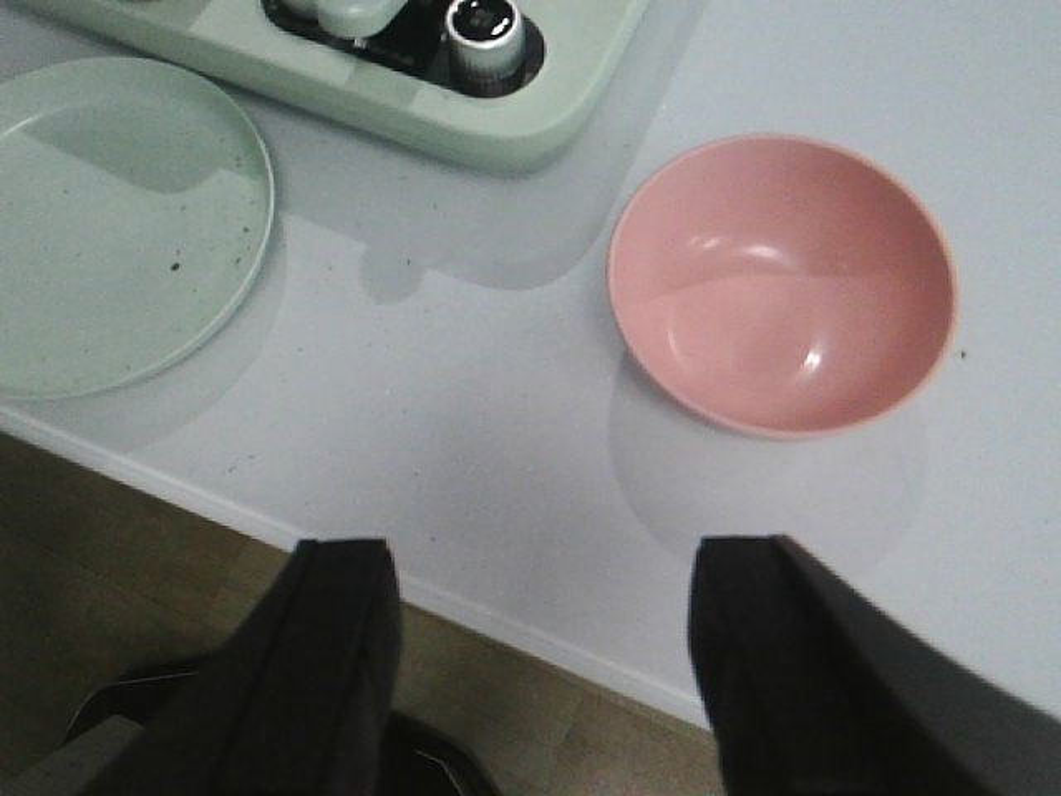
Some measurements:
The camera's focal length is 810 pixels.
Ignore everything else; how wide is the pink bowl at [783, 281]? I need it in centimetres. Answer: Best guess: 12.7 cm.
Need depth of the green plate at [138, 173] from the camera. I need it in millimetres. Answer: The camera is 406 mm from the green plate at [138, 173].
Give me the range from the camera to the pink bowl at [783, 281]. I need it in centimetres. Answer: 36.7 cm from the camera.
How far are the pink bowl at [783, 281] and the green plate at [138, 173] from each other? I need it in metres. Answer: roughly 0.314 m
